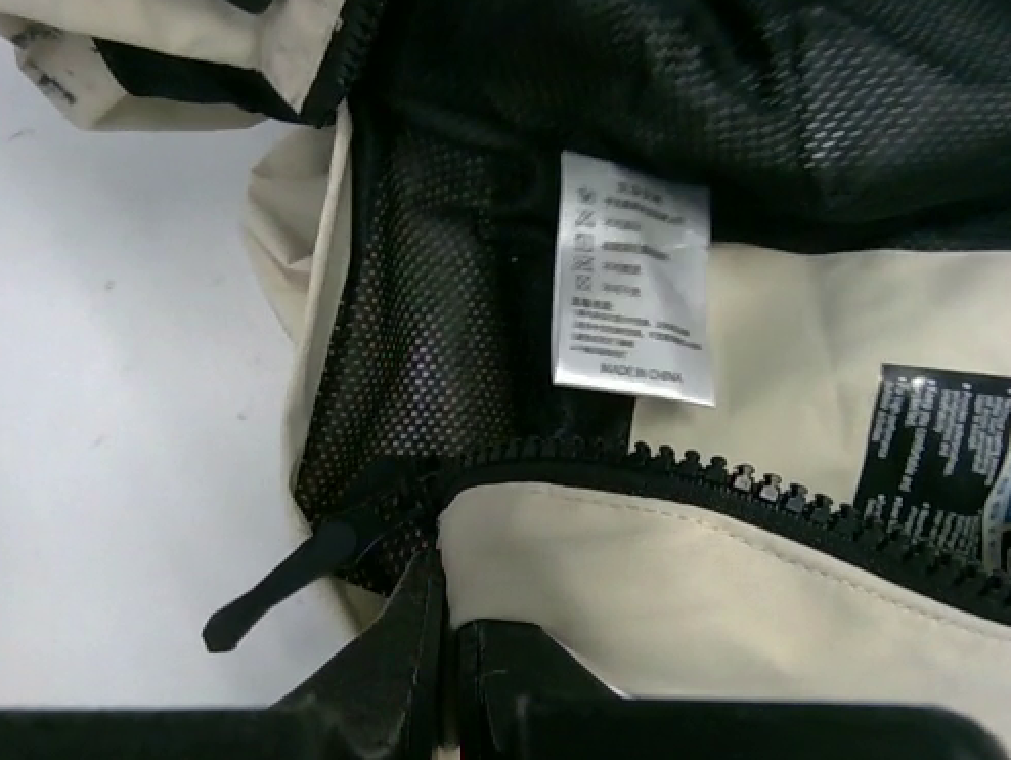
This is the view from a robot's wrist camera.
Q: jacket visible? Write 1 for yes and 0 for no.
A: 1
Q: Find the black tag. Give the pixel, then the depth in cm.
A: <936, 441>, 19 cm
Q: Where in the image do you see the white care label, and how far from the camera (in cm)?
A: <631, 277>, 18 cm
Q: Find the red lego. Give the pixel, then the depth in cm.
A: I can't see the red lego here.
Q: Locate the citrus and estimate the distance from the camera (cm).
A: The camera can't see the citrus from here.
